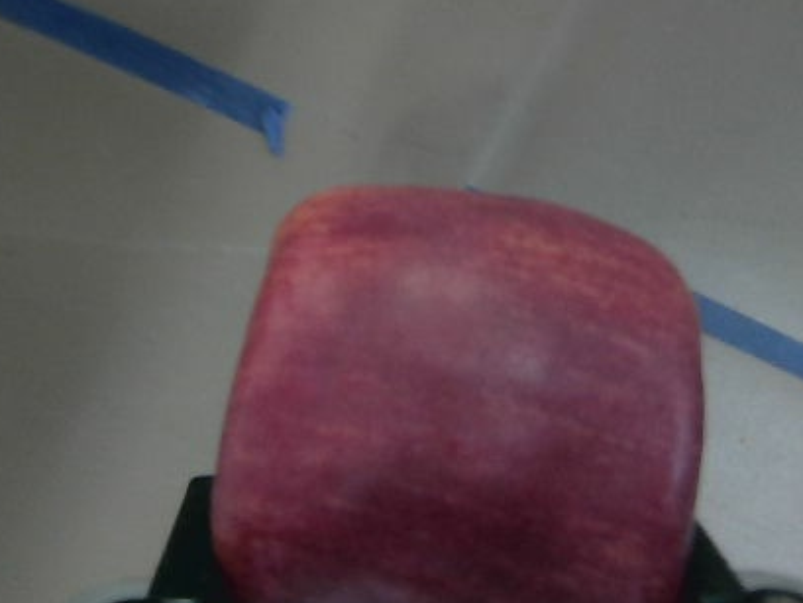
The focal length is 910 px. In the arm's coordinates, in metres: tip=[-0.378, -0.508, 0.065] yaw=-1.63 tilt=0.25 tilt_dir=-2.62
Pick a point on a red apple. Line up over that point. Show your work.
Red apple: pixel (462, 438)
Spot straight below the gripper: (365, 340)
Error right in the picture ≈ -0.001 m
Error up in the picture ≈ 0.035 m, after correcting for the viewing angle (in raw pixels, the point is below the landing spot)
Picture right, in the arm's axes = (cos(yaw), sin(yaw)) = (cos(-1.63), sin(-1.63)) = (-0.059, -0.998)
Picture up, in the arm's axes = (-sin(yaw), cos(yaw)) = (0.998, -0.059)
Move = error right · picture right + error up · picture up = -0.001 · (-0.059, -0.998) + 0.035 · (0.998, -0.059) = (0.035, -0.001) m
New position = tip + move = (-0.378, -0.508) + (0.035, -0.001) = (-0.343, -0.509) m
Distance to move = √(0.035² + (-0.001)²) = 0.035 m
Already lined up (within 0.02 m)? 0.035 ≥ 0.02, so no
